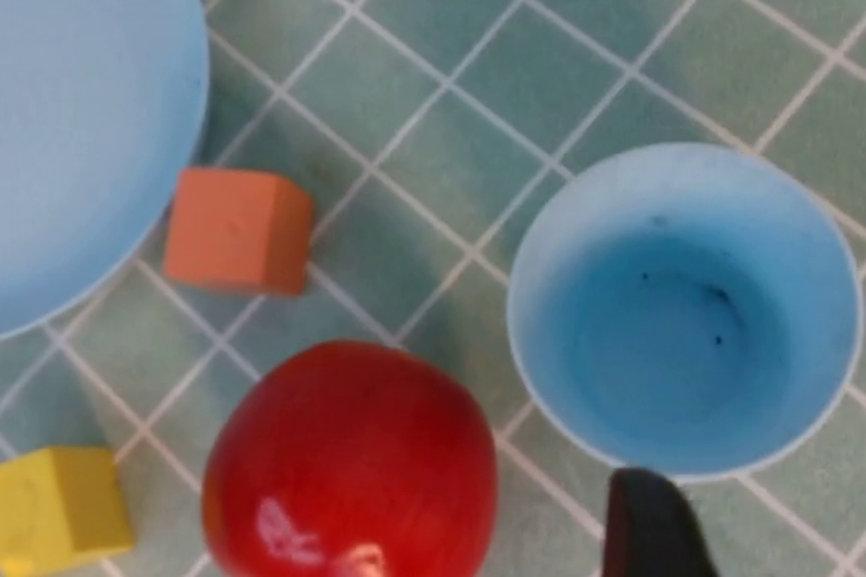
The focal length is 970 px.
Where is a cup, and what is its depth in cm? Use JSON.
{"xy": [687, 305], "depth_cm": 31.3}
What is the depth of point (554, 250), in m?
0.280
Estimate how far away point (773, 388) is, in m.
0.280
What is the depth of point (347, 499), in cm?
25.4
